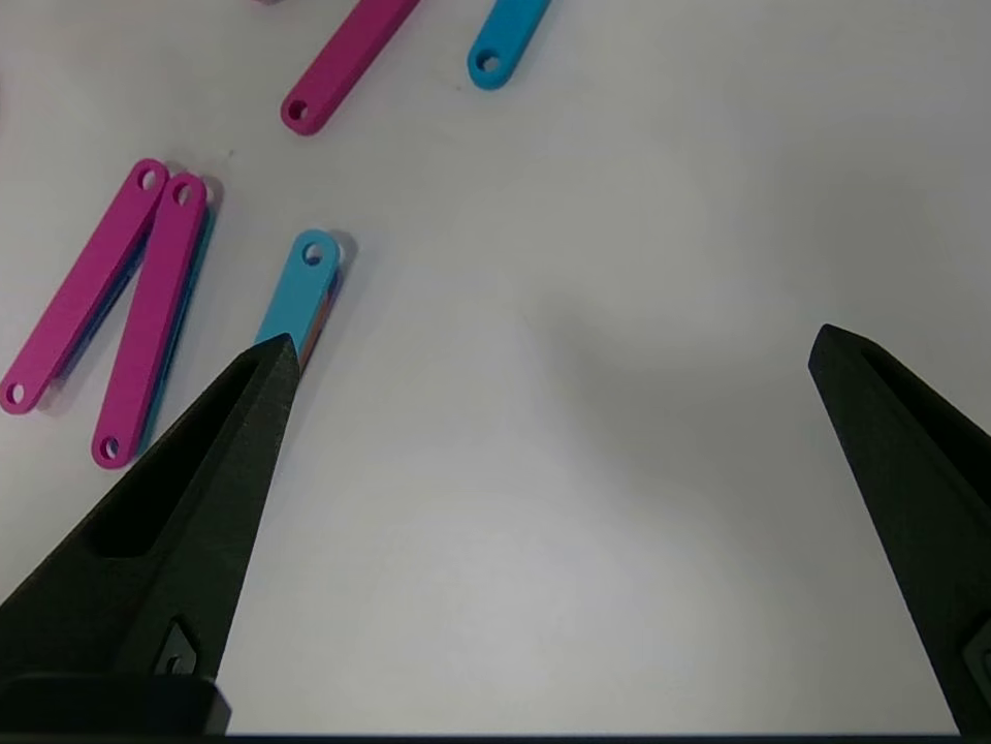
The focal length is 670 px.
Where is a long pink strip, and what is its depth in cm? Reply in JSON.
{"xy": [169, 251], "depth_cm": 28.2}
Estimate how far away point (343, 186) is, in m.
0.279
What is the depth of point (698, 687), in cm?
22.8
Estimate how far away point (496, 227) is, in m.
0.262
